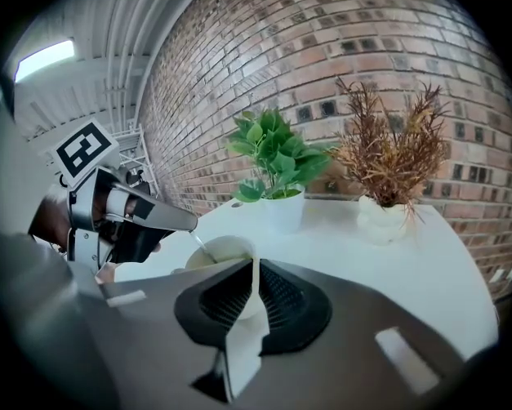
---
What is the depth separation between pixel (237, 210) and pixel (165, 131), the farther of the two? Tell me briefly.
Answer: Roughly 41.6 cm farther from the camera.
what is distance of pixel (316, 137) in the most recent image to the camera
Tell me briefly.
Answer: 32.0 cm from the camera.
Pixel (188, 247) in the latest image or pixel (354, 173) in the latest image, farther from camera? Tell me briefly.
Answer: Pixel (188, 247) in the latest image is further away.
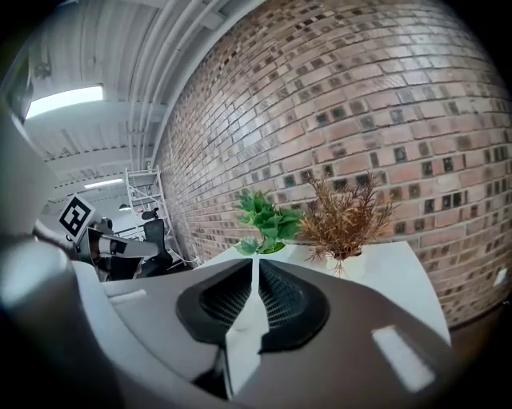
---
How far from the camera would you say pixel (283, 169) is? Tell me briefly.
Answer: 48.1 cm, roughly.
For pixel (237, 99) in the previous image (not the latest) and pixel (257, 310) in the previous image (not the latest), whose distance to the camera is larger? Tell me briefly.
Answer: pixel (237, 99) in the previous image (not the latest)
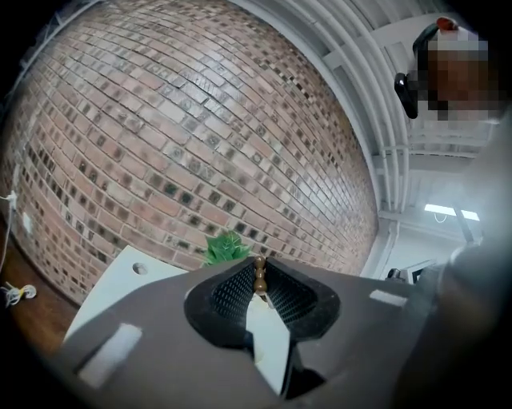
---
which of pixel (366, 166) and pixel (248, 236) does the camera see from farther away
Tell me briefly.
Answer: Pixel (366, 166) is further away.
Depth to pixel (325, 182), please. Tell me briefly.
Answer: Estimated at 77.1 cm.
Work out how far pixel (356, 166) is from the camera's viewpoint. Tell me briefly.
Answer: Close to 101.3 cm.
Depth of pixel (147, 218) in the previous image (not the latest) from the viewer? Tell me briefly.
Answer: I'd estimate 136.4 cm.
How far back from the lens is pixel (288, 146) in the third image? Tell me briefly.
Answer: I'd say 58.6 cm.
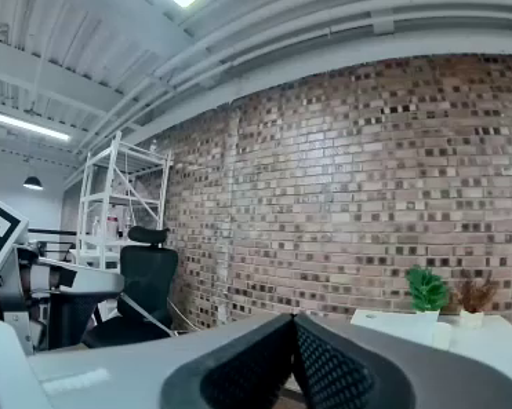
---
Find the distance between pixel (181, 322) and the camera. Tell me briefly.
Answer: About 180.7 cm from the camera.
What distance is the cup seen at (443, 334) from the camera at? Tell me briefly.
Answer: About 49.6 cm.
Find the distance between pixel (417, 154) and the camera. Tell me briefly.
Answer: 91.8 cm.
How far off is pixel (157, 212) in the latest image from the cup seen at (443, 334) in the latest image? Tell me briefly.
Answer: roughly 238.4 cm
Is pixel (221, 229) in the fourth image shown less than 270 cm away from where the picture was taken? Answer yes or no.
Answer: yes
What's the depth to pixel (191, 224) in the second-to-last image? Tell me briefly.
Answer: It's roughly 43.2 cm from the lens.
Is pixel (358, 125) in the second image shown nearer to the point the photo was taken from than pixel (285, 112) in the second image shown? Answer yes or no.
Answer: yes
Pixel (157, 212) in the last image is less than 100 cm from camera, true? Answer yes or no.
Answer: no
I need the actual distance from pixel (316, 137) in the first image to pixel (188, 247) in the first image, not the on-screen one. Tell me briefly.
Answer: 50.0 cm or so.
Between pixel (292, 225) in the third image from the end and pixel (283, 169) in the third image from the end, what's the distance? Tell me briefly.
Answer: 24.1 cm
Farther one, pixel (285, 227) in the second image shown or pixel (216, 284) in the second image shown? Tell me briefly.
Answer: Pixel (285, 227) in the second image shown sits farther back.
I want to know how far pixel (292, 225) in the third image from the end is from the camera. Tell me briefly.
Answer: The depth is 36.1 cm.
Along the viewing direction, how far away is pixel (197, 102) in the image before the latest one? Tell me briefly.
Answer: Roughly 36.4 cm from the viewpoint.
